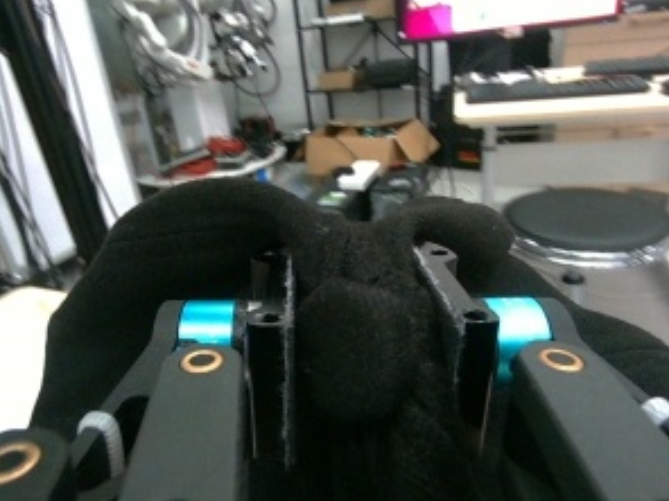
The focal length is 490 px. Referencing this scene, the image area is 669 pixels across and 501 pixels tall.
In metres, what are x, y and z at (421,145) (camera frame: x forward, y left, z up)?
(2.815, -0.484, 0.591)

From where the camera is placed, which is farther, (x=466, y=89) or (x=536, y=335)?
(x=466, y=89)

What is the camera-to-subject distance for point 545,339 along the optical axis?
0.084 meters

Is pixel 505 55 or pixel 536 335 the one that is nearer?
pixel 536 335

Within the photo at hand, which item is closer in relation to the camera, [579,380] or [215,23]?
[579,380]

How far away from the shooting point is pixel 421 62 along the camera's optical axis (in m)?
3.015

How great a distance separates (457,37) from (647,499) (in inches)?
67.15

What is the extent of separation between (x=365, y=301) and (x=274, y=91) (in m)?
3.606

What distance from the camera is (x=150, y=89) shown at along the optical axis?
299.3cm

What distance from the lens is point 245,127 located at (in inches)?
133.86

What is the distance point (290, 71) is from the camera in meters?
3.392

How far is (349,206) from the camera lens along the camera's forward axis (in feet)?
5.427

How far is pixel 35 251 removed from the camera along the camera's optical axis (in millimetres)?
1207

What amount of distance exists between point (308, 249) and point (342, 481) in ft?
0.152

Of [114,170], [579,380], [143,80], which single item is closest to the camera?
[579,380]

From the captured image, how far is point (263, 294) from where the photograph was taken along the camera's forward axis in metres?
0.091

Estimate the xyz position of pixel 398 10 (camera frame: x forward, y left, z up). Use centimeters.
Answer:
(157.8, -20.1, 76.3)

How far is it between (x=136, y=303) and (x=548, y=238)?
0.991 meters

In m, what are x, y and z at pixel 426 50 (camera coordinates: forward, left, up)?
(2.944, -0.533, 1.177)

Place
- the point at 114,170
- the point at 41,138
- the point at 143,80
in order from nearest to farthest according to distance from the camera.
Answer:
the point at 41,138, the point at 114,170, the point at 143,80

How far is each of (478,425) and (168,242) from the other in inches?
3.07

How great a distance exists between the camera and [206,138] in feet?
10.079

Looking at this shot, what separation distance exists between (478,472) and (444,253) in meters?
0.051
